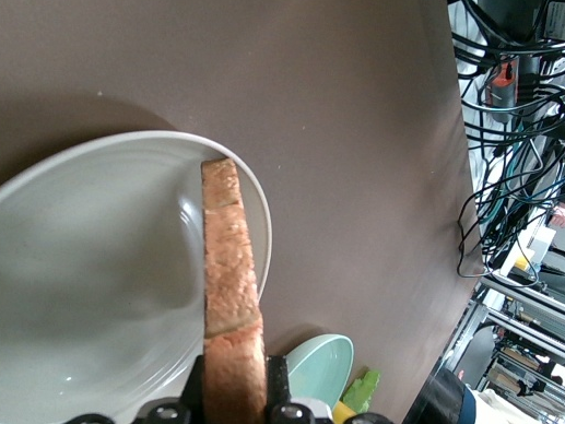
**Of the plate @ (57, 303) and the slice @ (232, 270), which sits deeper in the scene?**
The plate, I'd say.

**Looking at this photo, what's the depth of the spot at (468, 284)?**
Estimated at 1144 millimetres.

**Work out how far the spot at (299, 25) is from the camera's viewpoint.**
259 millimetres.

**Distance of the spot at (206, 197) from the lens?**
The depth is 193 millimetres.

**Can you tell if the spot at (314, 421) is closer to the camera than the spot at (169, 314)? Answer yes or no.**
Yes.

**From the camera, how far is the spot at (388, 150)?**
Looks like 424 millimetres.

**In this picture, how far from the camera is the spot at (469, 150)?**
About 638 millimetres.

